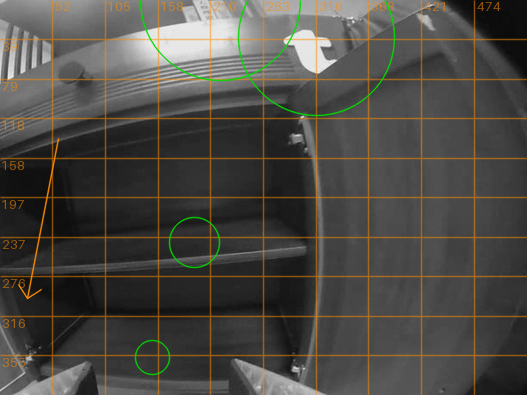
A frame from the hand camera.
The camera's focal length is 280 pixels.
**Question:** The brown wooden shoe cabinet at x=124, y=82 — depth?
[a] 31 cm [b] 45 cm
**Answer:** a

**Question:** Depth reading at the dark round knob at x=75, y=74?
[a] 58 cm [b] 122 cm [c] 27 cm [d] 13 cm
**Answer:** c

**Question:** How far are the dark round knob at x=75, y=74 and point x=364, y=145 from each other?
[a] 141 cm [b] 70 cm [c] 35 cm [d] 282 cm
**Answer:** c

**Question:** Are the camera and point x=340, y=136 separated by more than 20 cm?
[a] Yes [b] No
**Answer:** a

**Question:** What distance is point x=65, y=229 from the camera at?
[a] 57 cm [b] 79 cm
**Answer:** a

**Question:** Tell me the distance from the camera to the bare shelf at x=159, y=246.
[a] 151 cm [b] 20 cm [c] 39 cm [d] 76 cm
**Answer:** c

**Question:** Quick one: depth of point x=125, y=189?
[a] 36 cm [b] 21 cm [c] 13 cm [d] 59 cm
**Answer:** d

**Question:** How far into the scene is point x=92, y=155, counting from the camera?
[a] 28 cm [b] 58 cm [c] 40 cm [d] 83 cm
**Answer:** b

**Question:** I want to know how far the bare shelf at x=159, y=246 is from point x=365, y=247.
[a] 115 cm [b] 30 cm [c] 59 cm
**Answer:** b

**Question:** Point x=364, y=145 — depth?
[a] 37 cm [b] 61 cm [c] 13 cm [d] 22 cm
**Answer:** d

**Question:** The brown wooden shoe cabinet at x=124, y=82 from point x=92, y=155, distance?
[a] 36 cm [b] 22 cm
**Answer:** a

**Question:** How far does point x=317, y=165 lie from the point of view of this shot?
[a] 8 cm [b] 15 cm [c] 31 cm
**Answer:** c

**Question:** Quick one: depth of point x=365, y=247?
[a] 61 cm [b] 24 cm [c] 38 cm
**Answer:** b

